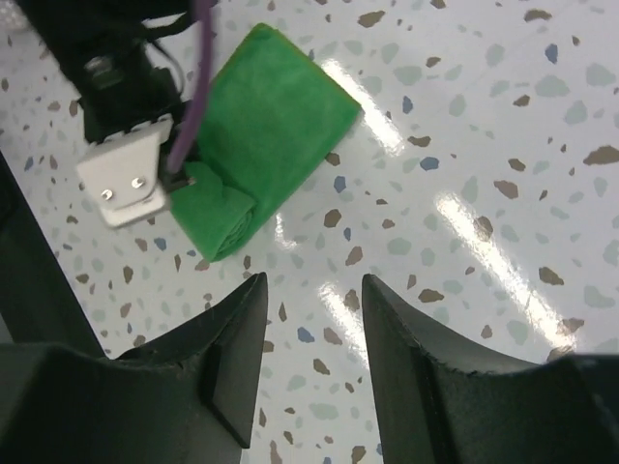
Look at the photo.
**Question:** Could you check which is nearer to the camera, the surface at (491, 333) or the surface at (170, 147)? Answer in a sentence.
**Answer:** Of the surface at (491, 333) and the surface at (170, 147), nearest the camera position is the surface at (170, 147).

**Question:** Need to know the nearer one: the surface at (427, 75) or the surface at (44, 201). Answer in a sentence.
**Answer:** Between the surface at (427, 75) and the surface at (44, 201), the one closer to the camera is the surface at (427, 75).

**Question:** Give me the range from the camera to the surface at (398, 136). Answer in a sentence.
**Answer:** The surface at (398, 136) has a depth from the camera of 13.3 in.

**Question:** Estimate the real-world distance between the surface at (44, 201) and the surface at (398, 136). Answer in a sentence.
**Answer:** In the real scene, the surface at (44, 201) and the surface at (398, 136) are separated by 17.5 in, point to point.

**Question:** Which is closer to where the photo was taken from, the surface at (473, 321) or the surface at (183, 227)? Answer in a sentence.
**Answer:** Looking at the surface at (473, 321) and the surface at (183, 227), what sits nearer the lens is the surface at (473, 321).

